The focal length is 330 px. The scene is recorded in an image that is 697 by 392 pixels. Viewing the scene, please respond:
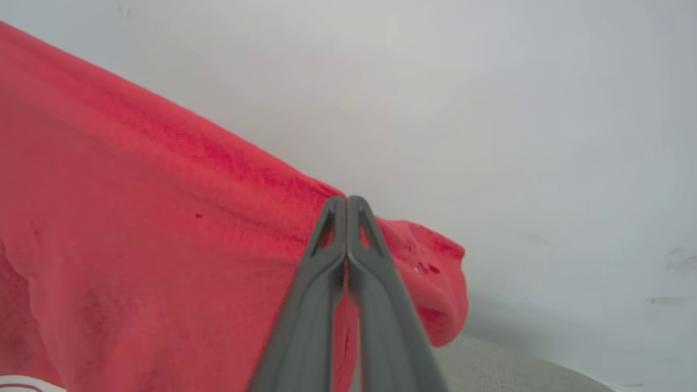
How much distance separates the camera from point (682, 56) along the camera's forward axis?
0.936ft

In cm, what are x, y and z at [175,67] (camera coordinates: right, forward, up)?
(-21.8, 40.2, 16.1)

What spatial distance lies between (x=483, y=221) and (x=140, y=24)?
498 millimetres

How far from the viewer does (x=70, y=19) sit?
389 millimetres

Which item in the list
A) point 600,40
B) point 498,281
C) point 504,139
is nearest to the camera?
point 600,40

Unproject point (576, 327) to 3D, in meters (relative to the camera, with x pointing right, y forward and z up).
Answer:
(0.379, 0.553, -0.219)

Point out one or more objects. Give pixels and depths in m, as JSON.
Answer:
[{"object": "pale wall", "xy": [586, 82], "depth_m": 0.318}]

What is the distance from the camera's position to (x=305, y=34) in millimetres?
344

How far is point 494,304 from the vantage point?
22.16 inches

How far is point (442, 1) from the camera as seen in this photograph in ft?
0.986

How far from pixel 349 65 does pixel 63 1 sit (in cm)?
36.1

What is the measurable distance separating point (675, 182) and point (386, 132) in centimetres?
32.7

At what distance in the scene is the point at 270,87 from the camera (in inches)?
15.47

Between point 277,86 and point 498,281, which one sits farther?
point 498,281

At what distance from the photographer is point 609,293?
488 mm

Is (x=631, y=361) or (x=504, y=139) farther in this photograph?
(x=631, y=361)

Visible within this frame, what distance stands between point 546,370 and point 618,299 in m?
0.189

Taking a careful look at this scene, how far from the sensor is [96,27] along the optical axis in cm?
38.8
